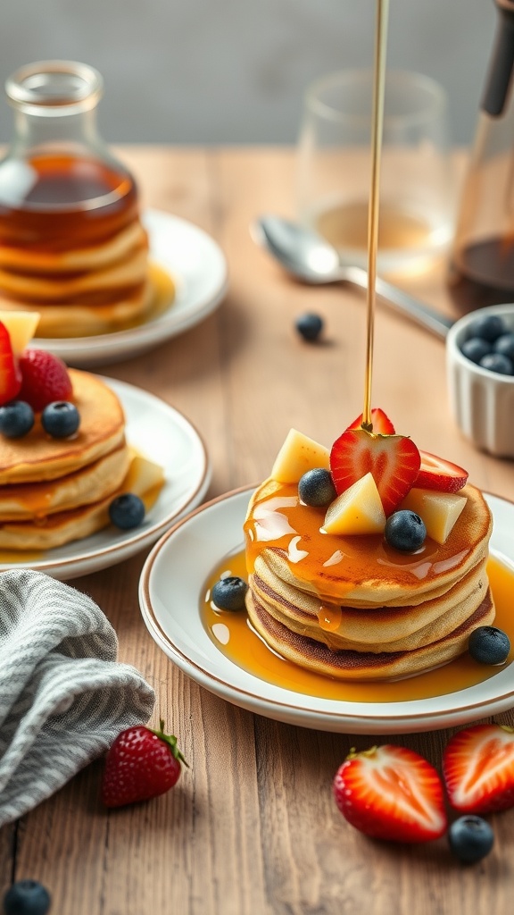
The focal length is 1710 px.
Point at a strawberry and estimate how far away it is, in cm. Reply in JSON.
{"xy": [391, 794], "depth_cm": 61.3}
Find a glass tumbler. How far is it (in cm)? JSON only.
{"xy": [400, 167], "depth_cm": 98.7}
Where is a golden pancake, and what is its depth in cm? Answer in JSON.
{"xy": [360, 554], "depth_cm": 66.3}
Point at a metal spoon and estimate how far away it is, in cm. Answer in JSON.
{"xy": [332, 269], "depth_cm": 99.2}
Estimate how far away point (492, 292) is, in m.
0.896
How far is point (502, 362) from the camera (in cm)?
82.7
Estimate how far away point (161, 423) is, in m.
0.830
